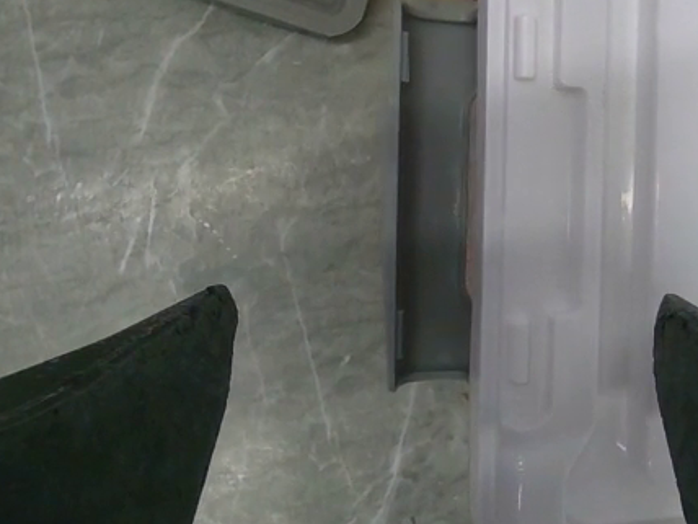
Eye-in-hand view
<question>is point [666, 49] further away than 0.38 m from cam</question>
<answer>no</answer>
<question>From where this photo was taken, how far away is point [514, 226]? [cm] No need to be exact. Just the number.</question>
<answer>16</answer>
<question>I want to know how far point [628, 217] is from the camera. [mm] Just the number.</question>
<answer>163</answer>
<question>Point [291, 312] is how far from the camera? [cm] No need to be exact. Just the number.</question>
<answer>32</answer>
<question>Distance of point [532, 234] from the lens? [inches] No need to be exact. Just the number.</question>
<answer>6</answer>
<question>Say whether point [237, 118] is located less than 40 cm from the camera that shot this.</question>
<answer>yes</answer>
